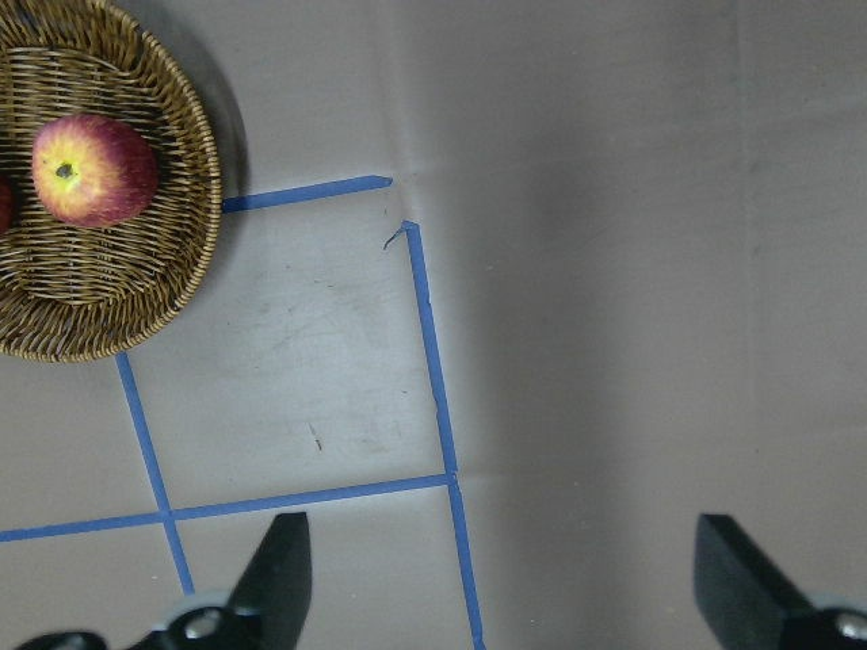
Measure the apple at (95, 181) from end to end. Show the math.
Physical size ≈ 6.8 cm
Edge pixels: (95, 115), (95, 226)
Apparent size = 226 − 115 = 111 px
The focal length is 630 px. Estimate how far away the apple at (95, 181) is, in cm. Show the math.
Distance = focal length × physical size ÷ apparent size = 630 × 6.8 ÷ 111 = 38.6 cm
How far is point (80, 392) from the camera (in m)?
0.49
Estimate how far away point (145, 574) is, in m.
0.54
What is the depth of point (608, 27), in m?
0.42
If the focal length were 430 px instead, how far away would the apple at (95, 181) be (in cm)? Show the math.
Distance = focal length × physical size ÷ apparent size = 430 × 6.8 ÷ 111 = 26.3 cm
